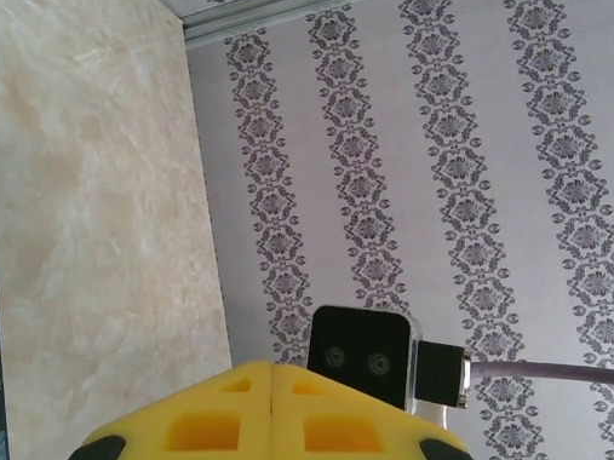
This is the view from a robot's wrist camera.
the spot at pixel x=142, y=86 depth estimate: 20.0 inches.
the spot at pixel x=313, y=188 z-depth: 27.7 inches.
the spot at pixel x=76, y=286 ↔ the spot at pixel x=142, y=86 distance: 10.1 inches.
the spot at pixel x=76, y=286 depth (from camera): 13.7 inches.
